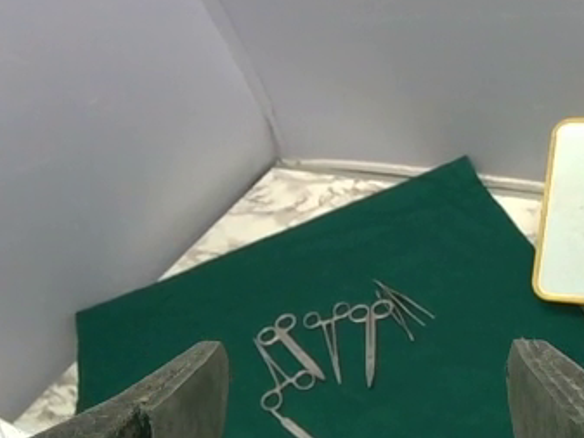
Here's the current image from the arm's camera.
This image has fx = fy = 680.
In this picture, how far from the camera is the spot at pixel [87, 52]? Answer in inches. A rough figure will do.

Close to 38 inches.

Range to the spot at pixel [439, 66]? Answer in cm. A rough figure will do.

Depth: 89 centimeters.

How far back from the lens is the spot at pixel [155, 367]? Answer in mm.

The spot at pixel [155, 367] sits about 873 millimeters away.

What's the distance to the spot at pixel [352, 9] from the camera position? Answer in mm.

Its depth is about 924 millimeters.

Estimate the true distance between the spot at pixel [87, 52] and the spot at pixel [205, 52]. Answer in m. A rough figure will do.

Roughly 0.19 meters in a straight line.

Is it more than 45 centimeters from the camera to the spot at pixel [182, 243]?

Yes

